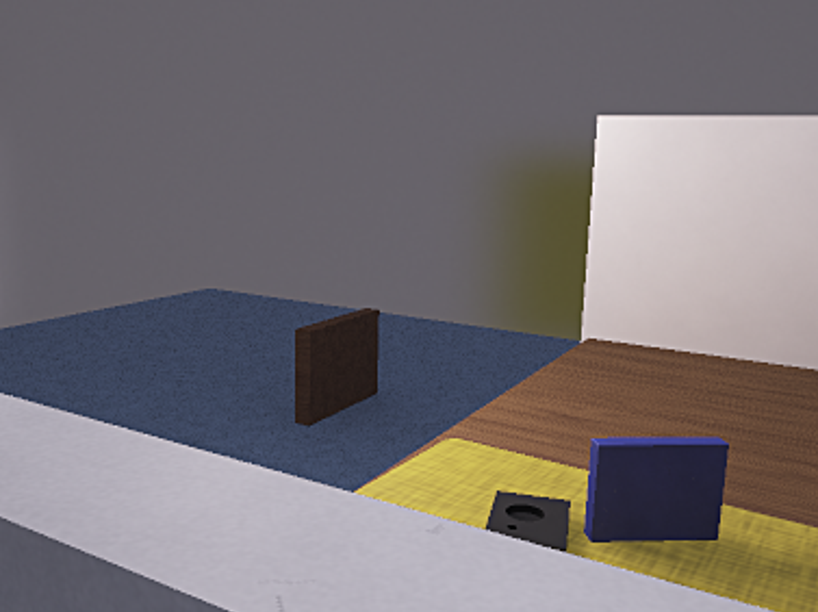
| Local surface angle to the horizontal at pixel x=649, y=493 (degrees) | 90° |
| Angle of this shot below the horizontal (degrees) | 11° |
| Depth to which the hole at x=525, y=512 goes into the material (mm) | 7 millimeters |
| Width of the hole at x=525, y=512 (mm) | 31 millimeters |
